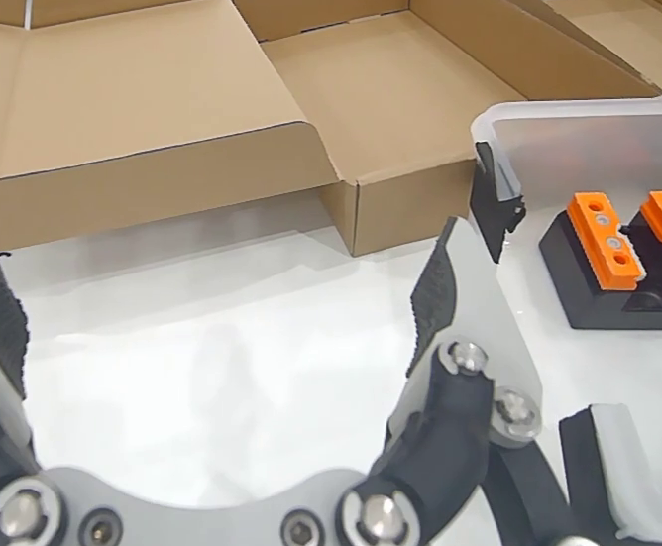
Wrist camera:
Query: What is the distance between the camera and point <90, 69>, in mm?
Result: About 343 mm
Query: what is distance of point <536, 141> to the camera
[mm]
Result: About 282 mm
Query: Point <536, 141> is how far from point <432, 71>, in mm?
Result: About 217 mm
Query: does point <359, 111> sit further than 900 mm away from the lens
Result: No
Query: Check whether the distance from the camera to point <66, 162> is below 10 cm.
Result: No
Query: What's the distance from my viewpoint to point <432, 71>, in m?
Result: About 0.464 m
